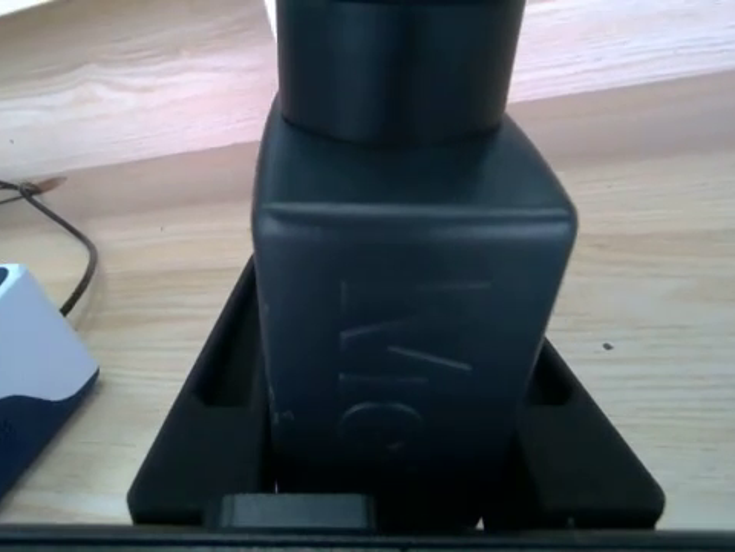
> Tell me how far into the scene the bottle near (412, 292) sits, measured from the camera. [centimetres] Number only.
5.8
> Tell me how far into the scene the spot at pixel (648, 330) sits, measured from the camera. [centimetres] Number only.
17.6
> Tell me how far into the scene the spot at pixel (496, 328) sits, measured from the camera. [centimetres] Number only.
6.1
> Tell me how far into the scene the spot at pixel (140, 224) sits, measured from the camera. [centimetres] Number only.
34.2
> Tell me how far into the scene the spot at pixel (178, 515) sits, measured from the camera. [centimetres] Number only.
6.1
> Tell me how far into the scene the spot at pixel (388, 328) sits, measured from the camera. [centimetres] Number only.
6.0
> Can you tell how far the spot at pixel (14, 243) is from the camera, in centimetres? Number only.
37.0
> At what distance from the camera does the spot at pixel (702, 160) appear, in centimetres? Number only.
25.3
